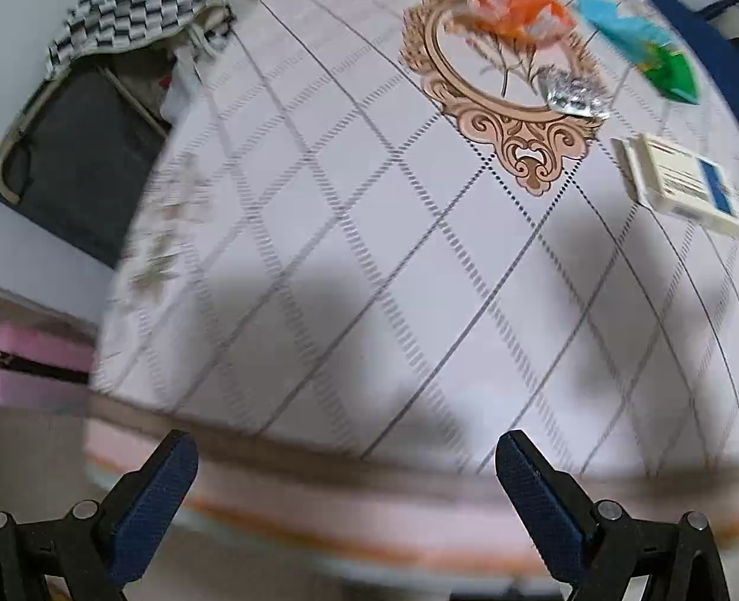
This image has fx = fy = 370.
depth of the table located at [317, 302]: 9.3 in
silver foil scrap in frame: Yes
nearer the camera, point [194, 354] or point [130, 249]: Point [194, 354]
